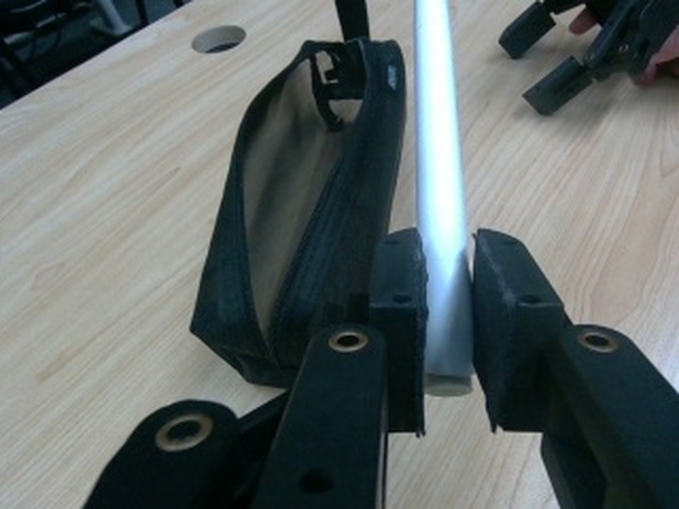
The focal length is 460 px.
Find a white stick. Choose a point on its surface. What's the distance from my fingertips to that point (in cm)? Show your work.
Where the fingertips would meet: pixel (442, 285), depth ≈ 11.4 cm
White stick: pixel (438, 166), depth ≈ 12.1 cm
Forward = object depth - fingertip depth = 12.1 - 11.4 = 0.7 cm
Right of the fingertips ≈ 0.0 cm
Down from the fingertips ≈ -3.1 cm
Distance = sqrt(forward^2 + right^2 + down^2) = sqrt(0.7^2 + 0.0^2 + (-3.1)^2) = 3.2 cm
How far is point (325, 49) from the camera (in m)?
0.282
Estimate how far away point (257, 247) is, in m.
0.185
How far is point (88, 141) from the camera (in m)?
0.340
